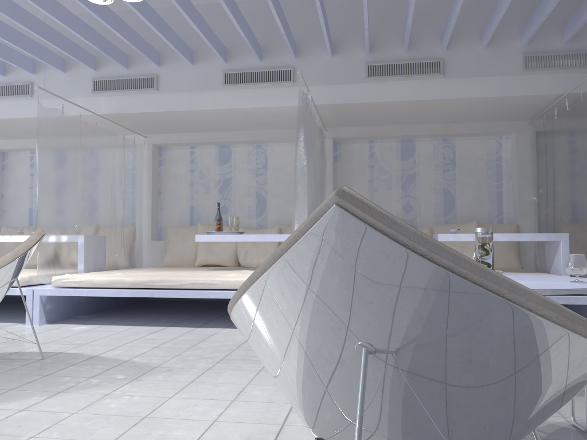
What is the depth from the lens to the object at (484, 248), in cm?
186.6
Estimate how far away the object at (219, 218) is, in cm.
499.1
